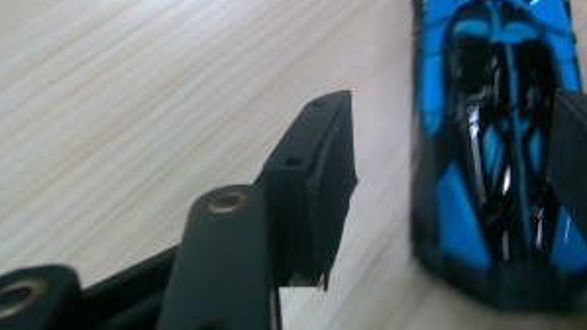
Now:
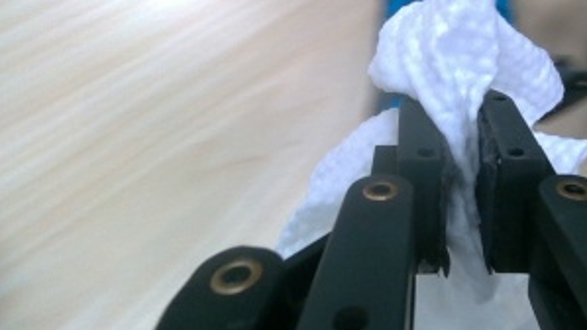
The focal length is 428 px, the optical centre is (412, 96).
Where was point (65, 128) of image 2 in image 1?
[43, 234]
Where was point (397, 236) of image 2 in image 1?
on the gripper
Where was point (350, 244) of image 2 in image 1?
on the gripper
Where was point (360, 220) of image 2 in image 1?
on the gripper
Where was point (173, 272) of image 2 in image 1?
out of view
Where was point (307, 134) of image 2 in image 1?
hidden
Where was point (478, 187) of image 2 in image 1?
on the gripper
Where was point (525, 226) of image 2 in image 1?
on the gripper
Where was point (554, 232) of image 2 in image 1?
on the gripper
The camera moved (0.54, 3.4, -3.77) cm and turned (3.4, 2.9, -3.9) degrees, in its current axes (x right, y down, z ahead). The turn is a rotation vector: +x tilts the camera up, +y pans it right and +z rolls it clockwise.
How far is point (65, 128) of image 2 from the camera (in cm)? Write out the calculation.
Same point in image 1: (43, 234)
Lens distortion: small
Without the rotation = (43, 234) rotated by (-3.4, -2.9, 3.9) degrees = (-15, 242)
Parallax in y = 242 - 128 = 114 px
Pixels from centre = 242 - 96 = 146 px
Depth = (focal length × move down - pixels from centre × move ahead) / parallax = (428 × 3.4 - 146 × (-3.77)) / 114 = (1455.2 - (-550.42)) / 114 = 2005.62 / 114 = 17.6 cm
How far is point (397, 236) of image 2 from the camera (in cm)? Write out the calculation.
Same point in image 1: it moves with the camera, so can't triangulate
Depth ≈ 5.4 cm
